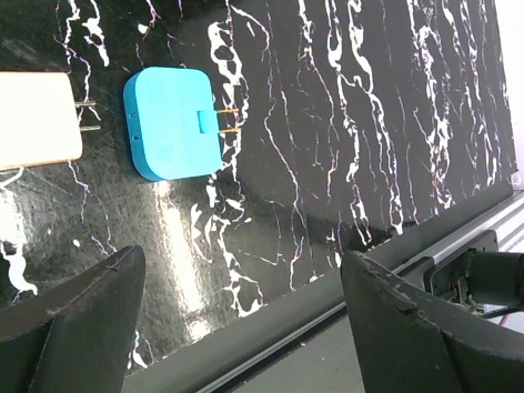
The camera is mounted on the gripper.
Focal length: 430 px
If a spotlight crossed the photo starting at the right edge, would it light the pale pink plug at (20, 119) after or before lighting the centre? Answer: After.
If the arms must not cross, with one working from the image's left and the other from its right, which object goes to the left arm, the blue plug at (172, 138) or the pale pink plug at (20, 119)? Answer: The pale pink plug.
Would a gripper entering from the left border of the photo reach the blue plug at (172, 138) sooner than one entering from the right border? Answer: Yes.
